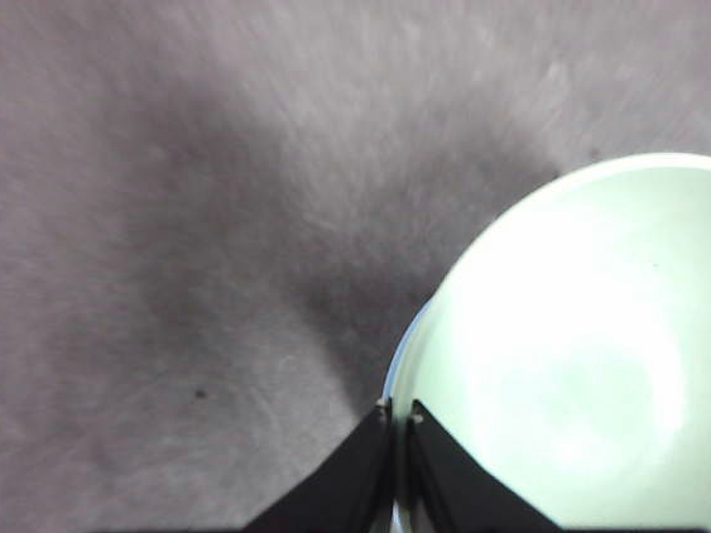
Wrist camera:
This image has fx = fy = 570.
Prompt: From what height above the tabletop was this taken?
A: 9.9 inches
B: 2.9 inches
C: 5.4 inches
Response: A: 9.9 inches

